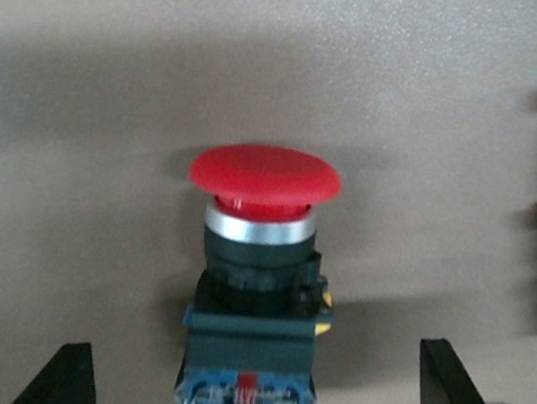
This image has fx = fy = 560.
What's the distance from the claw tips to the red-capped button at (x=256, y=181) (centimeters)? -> 6.1 cm
